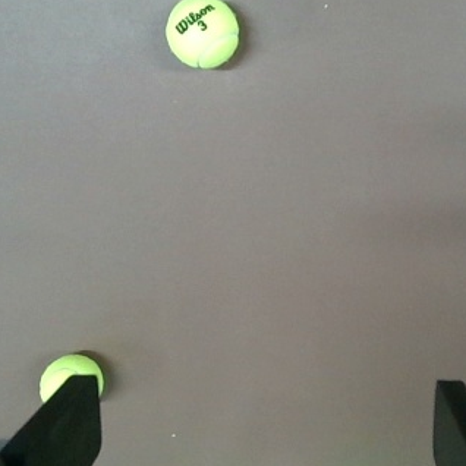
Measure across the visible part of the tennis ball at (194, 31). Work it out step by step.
True size ≈ 6.7 cm
Edge pixels: (166, 31), (238, 31)
Size in the image = 238 - 166 = 72 px
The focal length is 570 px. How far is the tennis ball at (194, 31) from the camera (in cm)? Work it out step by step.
Distance = focal length · true size / size in the image = 570 · 6.7 / 72 = 53.0 cm
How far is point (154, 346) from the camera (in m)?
0.663
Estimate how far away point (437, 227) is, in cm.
62.2
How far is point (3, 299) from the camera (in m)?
0.654
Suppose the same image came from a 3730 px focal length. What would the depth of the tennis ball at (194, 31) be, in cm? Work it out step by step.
Distance = focal length · true size / size in the image = 3730 · 6.7 / 72 = 347.1 cm
